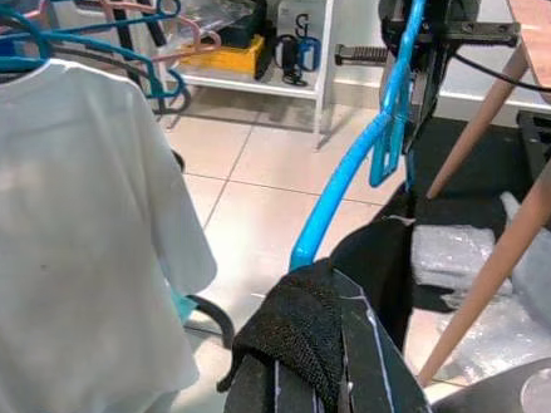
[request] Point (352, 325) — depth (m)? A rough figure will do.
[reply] 0.08 meters
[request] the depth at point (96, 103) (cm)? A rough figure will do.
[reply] 49 centimeters
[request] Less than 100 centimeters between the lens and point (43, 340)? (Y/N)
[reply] Y
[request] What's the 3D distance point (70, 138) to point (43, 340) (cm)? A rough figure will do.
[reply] 27 centimeters
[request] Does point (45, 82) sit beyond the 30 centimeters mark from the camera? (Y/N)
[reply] Y
